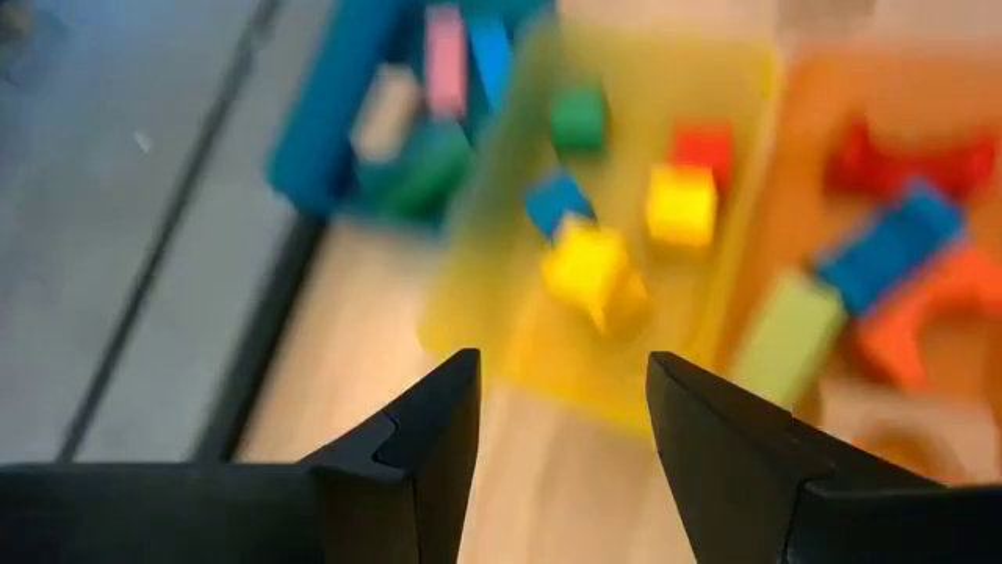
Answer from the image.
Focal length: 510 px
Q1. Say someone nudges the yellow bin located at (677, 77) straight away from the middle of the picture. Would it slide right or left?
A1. Right

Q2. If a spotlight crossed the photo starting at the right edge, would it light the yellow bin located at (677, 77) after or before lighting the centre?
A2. Before

